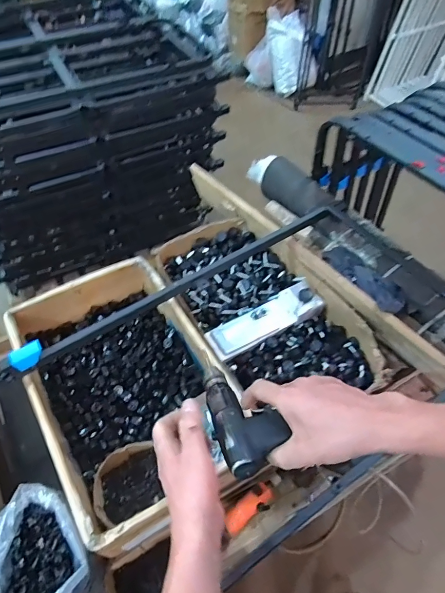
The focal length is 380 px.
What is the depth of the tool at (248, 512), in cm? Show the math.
Opposite edges: (225, 529), (272, 486)
Real size across the view ≈ 12.9 cm
Size in the image = sqrt((272 - 225)^2 + (529 - 486)^2) = 64 px
Depth = focal length * real size / size in the image = 380 * 12.9 / 64 = 76.6 cm
